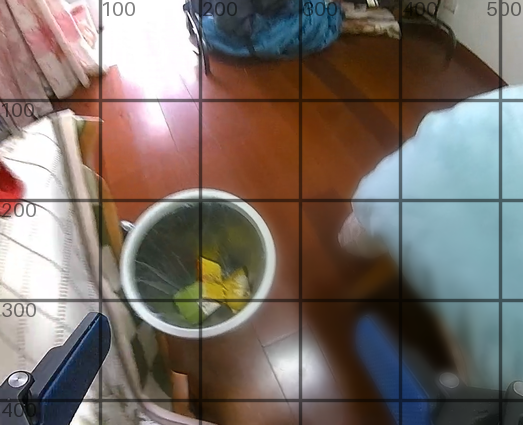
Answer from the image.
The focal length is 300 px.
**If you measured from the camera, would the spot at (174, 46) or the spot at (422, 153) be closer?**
The spot at (422, 153)

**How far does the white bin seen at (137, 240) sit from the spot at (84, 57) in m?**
1.020 m

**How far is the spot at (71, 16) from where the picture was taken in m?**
0.801 m

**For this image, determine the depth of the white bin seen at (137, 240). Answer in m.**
0.453 m

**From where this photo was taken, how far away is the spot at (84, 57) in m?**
0.968 m

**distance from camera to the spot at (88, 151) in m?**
0.488 m

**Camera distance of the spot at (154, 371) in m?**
0.426 m

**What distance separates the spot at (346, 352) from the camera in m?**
0.602 m

